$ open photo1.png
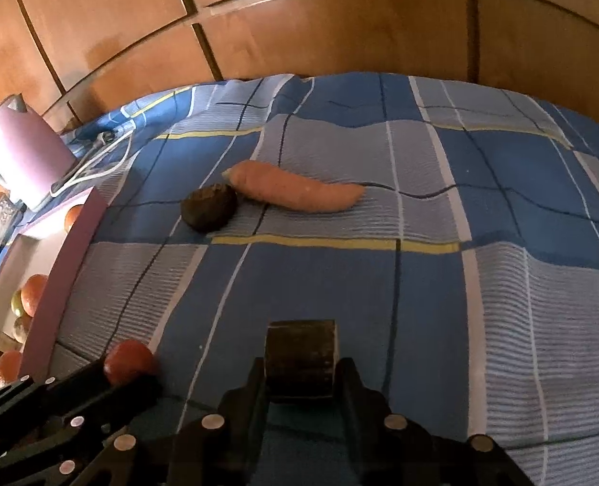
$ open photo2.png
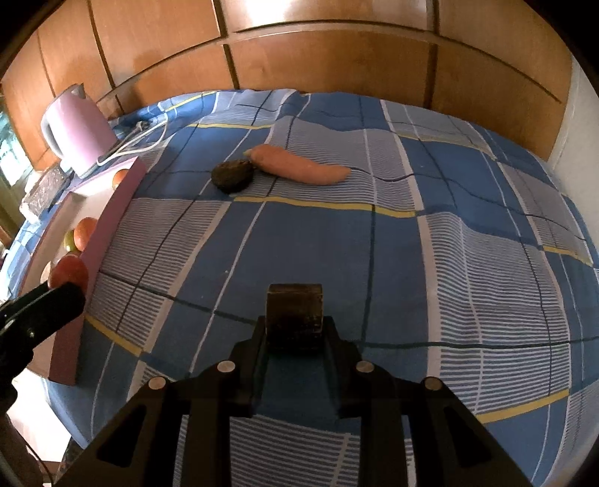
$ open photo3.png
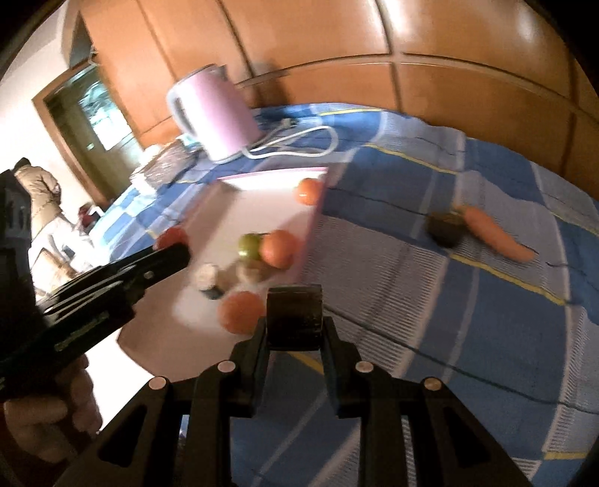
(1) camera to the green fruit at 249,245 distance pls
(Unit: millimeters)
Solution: Estimated at 230 mm.
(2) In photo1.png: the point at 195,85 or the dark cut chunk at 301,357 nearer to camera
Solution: The dark cut chunk at 301,357, by the look of it.
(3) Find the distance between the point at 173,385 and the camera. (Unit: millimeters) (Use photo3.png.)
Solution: Close to 68 mm.
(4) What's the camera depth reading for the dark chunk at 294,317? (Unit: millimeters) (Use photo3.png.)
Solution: Somewhere near 104 mm.
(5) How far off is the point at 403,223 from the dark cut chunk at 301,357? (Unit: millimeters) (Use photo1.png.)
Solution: It's about 110 mm.
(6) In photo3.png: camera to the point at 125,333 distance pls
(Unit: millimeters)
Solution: Roughly 212 mm from the viewpoint.
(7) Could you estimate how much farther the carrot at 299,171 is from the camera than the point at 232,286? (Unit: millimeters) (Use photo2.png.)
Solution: 45 mm farther.
